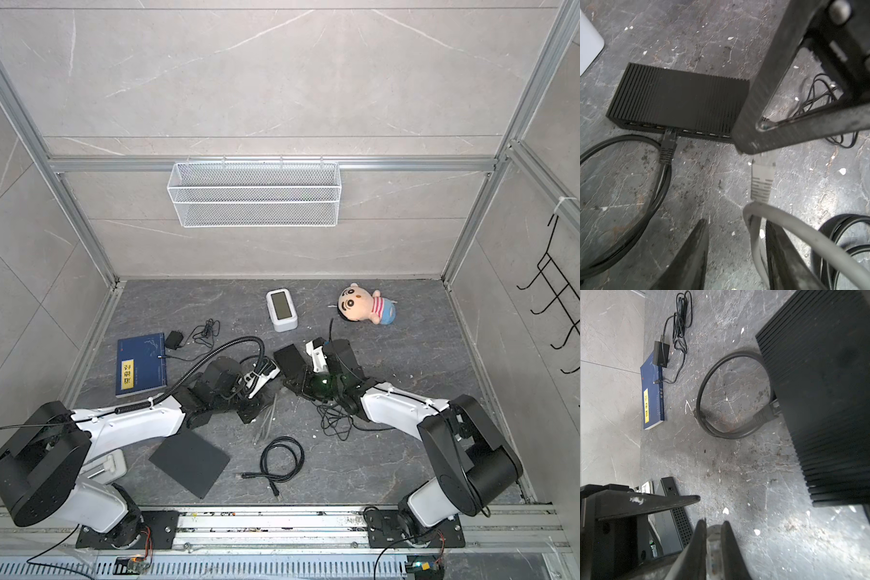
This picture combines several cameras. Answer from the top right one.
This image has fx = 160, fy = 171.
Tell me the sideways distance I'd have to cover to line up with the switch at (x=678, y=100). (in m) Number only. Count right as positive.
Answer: -0.060
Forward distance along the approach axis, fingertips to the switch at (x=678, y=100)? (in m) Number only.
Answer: 0.110
